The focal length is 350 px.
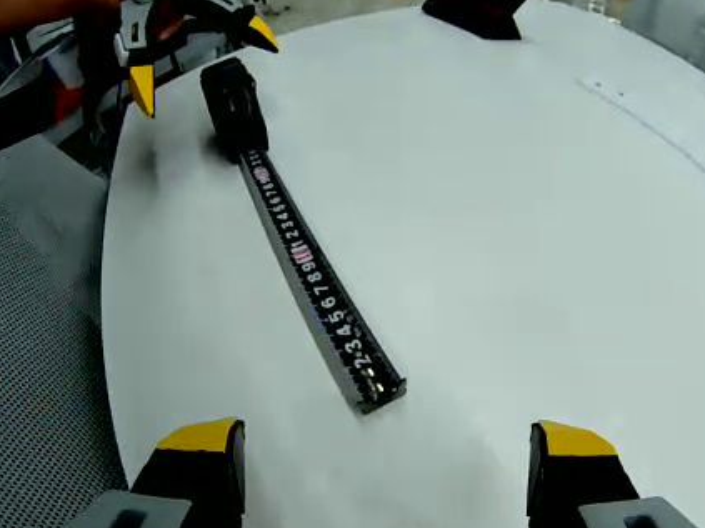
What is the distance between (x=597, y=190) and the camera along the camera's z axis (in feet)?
0.749

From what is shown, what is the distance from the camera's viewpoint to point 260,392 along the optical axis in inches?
7.05

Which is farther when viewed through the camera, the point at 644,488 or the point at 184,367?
the point at 184,367

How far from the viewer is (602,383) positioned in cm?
15.0

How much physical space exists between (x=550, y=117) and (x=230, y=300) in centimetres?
33.2

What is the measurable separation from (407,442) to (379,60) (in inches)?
16.94

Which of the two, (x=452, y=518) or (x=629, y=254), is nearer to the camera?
(x=452, y=518)

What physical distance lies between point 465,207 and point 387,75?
0.762ft

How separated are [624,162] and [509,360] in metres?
0.233

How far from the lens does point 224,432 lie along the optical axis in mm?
93

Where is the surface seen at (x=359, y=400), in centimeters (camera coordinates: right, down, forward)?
(0.2, 6.9, 16.9)

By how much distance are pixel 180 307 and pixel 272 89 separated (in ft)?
0.995

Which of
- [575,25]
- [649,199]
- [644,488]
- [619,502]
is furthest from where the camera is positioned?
[575,25]

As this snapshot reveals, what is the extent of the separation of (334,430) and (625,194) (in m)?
0.279

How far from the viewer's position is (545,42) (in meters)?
0.422

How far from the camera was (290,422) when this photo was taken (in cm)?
16.7

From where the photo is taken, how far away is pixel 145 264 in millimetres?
251

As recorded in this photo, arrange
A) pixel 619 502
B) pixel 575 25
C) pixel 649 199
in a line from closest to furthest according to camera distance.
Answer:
1. pixel 619 502
2. pixel 649 199
3. pixel 575 25

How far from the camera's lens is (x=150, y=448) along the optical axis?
0.162 meters

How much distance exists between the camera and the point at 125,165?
0.359 m

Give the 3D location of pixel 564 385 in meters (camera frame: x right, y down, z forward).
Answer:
(0.110, 0.066, 0.155)

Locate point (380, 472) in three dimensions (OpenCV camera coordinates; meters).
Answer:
(0.011, 0.099, 0.147)

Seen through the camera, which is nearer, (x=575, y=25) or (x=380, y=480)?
(x=380, y=480)
